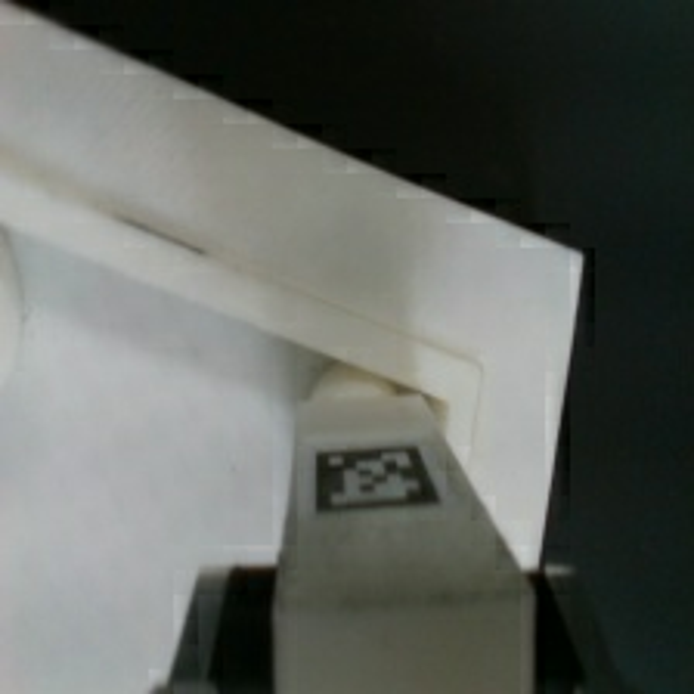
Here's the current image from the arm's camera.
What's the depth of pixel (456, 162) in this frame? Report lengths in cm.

14.1 centimeters

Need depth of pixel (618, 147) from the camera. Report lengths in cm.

14.2 centimeters

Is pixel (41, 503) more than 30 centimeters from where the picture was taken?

no

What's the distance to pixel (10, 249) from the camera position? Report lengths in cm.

13.6 centimeters

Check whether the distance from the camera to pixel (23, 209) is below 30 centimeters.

yes

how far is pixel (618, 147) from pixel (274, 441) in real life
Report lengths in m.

0.111 meters

